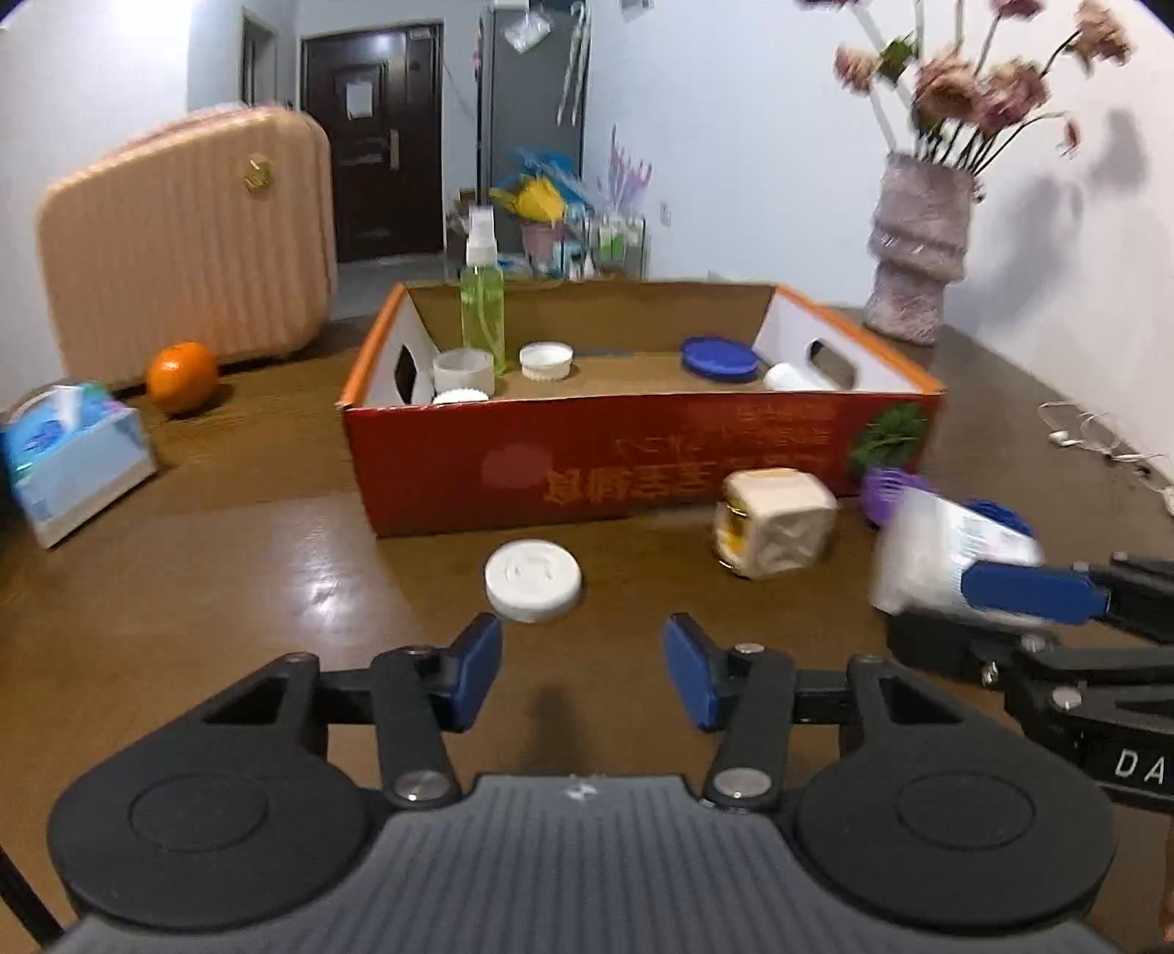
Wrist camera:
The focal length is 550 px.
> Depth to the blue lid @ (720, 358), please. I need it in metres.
0.431 m
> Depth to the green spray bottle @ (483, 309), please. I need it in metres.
0.382 m
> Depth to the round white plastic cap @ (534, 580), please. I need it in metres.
0.227 m
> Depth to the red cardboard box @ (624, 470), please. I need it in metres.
0.258 m
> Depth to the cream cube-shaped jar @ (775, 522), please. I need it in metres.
0.227 m
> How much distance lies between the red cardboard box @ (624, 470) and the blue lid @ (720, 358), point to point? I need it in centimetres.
21.9 cm
